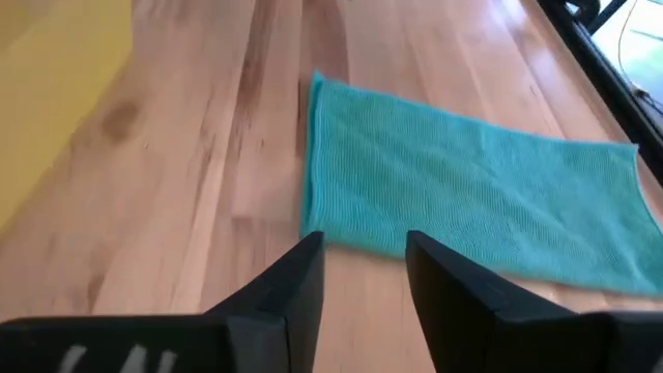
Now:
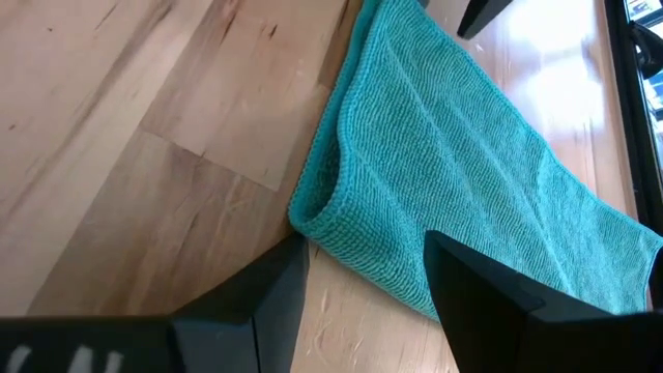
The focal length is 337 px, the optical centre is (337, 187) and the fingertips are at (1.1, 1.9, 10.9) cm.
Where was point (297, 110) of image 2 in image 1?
[289, 175]
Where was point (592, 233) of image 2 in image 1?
[558, 167]
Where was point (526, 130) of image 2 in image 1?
[461, 117]
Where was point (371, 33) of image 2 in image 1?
[317, 116]
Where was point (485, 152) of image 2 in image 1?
[426, 149]
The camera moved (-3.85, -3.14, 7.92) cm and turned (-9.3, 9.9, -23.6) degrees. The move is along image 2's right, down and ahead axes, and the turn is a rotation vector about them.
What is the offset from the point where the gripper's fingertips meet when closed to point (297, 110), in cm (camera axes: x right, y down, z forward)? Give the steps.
Match in image 1: (289, 175)
Lens distortion: small
Without the rotation = (289, 175) rotated by (9.3, -9.9, 23.6) degrees = (248, 87)
Parallax in x = 248 - 297 = -49 px
Pixels from centre = 248 - 337 = -89 px
Depth = (focal length × move right - pixels from centre × move ahead) / parallax = (337 × (-3.85) - (-89) × 7.92) / (-49) = (-1297.45 - (-704.88)) / (-49) = -592.57 / (-49) = 12.1 cm
Right of the camera = (x - centre x) × depth / focal length = (297 - 337) × 12.1 / 337 = -1.4 cm
Down from the camera = (y - centre y) × depth / focal length = (110 - 187) × 12.1 / 337 = -2.8 cm
From the fingertips = (right, down, depth) - fingertips = (-1.4, -2.8, 12.1) - (1.1, 1.9, 10.9) = (-2.5, -4.7, 1.2) cm
Between the fingers? no
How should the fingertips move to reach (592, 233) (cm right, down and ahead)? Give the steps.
Match in image 1: (558, 167)
Lens distortion: small
Without the rotation = (558, 167) rotated by (9.3, -9.9, 23.6) degrees = (485, 189)
Parallax in x = 485 - 592 = -107 px
Pixels from centre = 485 - 337 = 148 px
Depth = (focal length × move right - pixels from centre × move ahead) / parallax = (337 × (-3.85) - 148 × 7.92) / (-107) = (-1297.45 - 1172.16) / (-107) = -2469.61 / (-107) = 23.1 cm
Right of the camera ≈ 17.7 cm
Down from the camera ≈ 3.2 cm
From the fingertips = (right, down, depth) - fingertips = (17.7, 3.2, 23.1) - (1.1, 1.9, 10.9) = (16.6, 1.3, 12.2) cm
Between the fingers? no
